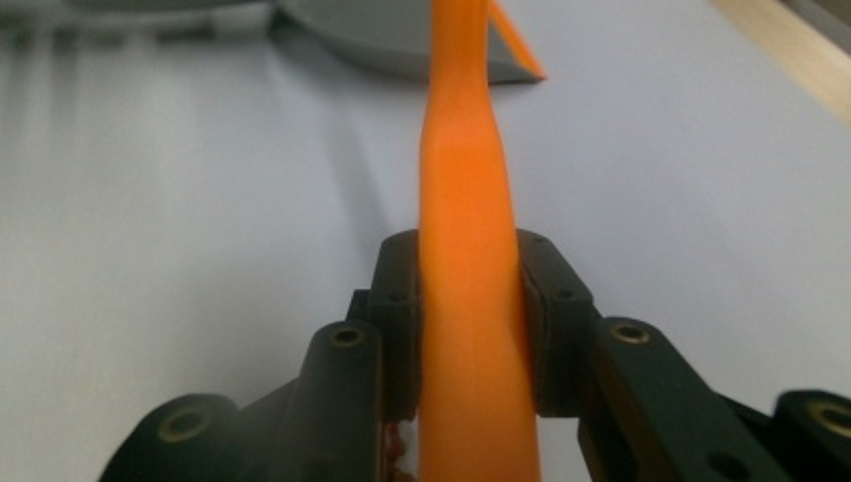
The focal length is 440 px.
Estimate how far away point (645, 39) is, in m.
0.294
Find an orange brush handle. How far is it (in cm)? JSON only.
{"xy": [476, 408], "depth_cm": 7.6}
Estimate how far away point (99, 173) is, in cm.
21.3
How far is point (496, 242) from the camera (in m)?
0.091
